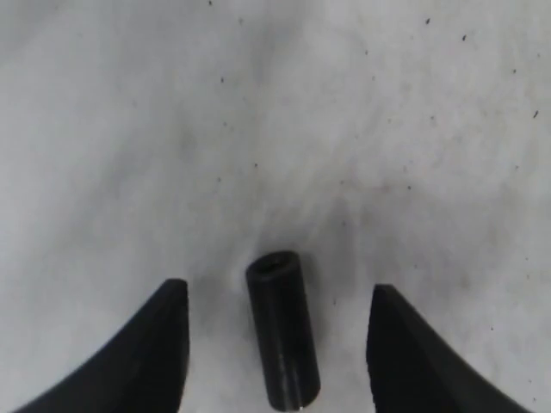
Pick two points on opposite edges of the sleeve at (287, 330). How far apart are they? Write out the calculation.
Real size: about 1.9 cm
Opposite edges: (257, 336), (311, 327)
Size in pixels = sqrt((311 - 257)^2 + (336 - 327)^2) = 55 px
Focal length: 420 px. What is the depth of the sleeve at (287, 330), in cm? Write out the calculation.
Distance = focal length * real size / size in pixels = 420 * 1.9 / 55 = 14.5 cm
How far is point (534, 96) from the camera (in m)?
0.161
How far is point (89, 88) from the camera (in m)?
0.148
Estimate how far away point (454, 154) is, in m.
0.162
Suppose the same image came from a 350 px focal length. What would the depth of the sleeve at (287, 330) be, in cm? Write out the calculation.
Distance = focal length * real size / size in pixels = 350 * 1.9 / 55 = 12.1 cm
